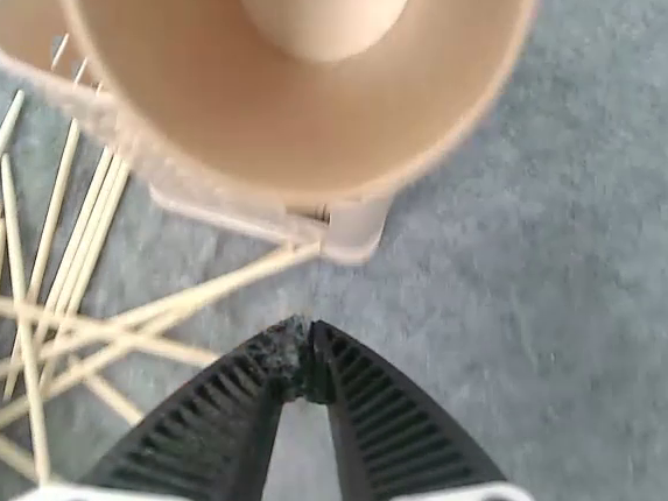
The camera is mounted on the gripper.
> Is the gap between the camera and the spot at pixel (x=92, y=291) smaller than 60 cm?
yes
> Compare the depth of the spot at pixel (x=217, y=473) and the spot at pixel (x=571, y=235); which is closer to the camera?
the spot at pixel (x=217, y=473)
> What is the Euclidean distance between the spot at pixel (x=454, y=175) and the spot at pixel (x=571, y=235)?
7.9 cm
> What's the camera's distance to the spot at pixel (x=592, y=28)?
35.6 cm
